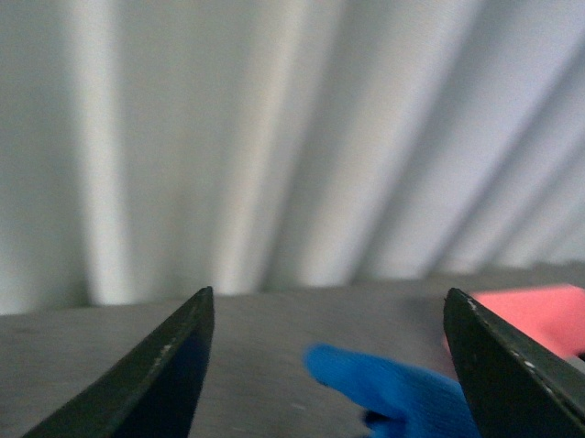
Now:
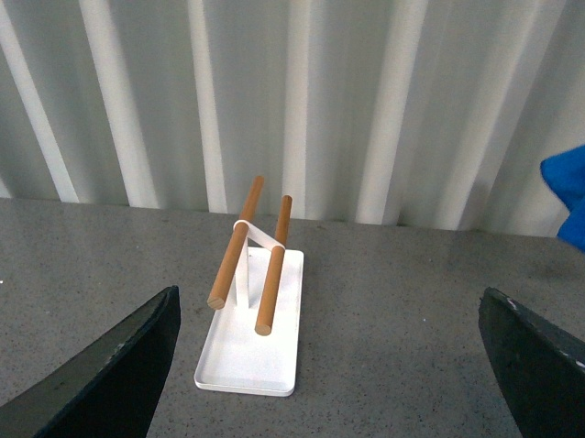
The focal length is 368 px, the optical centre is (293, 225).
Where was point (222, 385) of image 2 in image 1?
out of view
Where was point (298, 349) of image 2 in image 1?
out of view
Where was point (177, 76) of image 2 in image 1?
out of view
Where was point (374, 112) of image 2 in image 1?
[235, 194]
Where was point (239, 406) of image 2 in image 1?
out of view
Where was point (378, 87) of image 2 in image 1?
[236, 164]
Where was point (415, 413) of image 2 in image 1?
out of view
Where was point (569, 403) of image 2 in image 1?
on the gripper
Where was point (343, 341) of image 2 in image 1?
out of view
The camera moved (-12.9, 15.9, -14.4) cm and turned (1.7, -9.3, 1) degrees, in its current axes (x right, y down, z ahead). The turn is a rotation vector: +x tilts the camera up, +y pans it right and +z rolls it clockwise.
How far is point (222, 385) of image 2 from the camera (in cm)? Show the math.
Same point in image 1: out of view, so can't triangulate
Estimated depth ≈ 38.3 cm
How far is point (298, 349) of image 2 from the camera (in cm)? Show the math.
Same point in image 1: out of view, so can't triangulate
Estimated depth ≈ 43.4 cm
